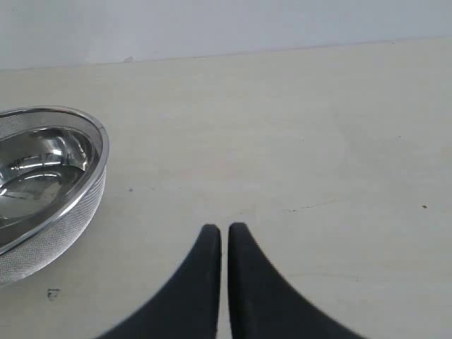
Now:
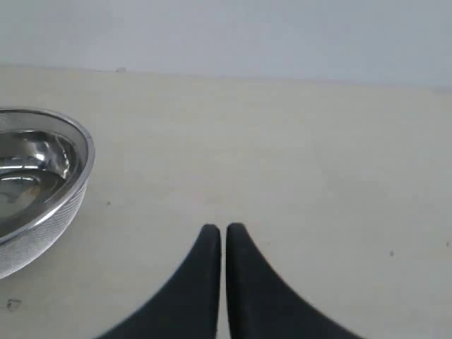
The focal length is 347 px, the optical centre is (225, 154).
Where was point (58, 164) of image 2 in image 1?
[77, 158]
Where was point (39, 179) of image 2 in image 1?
[60, 174]
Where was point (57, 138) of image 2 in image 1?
[71, 132]
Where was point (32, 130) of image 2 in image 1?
[45, 127]
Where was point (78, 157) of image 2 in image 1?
[94, 148]
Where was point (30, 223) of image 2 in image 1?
[54, 215]
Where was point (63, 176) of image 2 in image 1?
[83, 169]
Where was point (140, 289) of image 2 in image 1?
[170, 267]
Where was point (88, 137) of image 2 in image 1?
[101, 127]
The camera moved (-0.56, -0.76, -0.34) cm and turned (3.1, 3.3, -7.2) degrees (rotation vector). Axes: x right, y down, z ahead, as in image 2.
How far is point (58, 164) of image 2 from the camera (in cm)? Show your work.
In image 1: (77, 158)
Lens distortion: small
Without the rotation = (77, 158) rotated by (-3.1, -3.3, 7.2) degrees = (52, 157)
Disparity in y = 157 − 164 = -7 px, too small to triangulate
Estimated depth ≈ 35.3 cm
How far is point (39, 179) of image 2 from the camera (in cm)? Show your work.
In image 1: (60, 174)
Lens distortion: small
Without the rotation = (60, 174) rotated by (-3.1, -3.3, 7.2) degrees = (32, 171)
Disparity in y = 171 − 179 = -8 px, too small to triangulate
Estimated depth ≈ 34.7 cm
